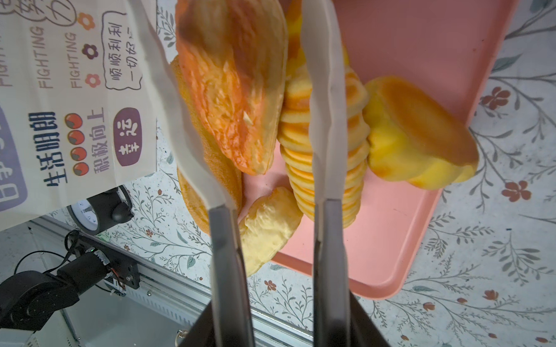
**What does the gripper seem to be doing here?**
It seems to be picking up or placing a bread-like item at a pink tray.

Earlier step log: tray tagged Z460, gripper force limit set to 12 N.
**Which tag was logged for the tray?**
The tray was tagged Z460.

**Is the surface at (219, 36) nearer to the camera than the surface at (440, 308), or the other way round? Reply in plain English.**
The nearer to the camera, of the surface at (440, 308) and the surface at (219, 36), is the surface at (219, 36).

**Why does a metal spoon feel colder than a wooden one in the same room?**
Metal conducts heat away from your hand faster than wood does.

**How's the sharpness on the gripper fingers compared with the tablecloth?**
Fingers blurry, tablecloth fairly sharp

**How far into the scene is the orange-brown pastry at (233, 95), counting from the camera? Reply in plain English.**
Measured from the camera, the orange-brown pastry at (233, 95) is 122 mm away.

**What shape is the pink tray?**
Rectangular with rounded corners

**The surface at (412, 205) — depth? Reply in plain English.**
The photo places the surface at (412, 205) at a depth of 200 mm.

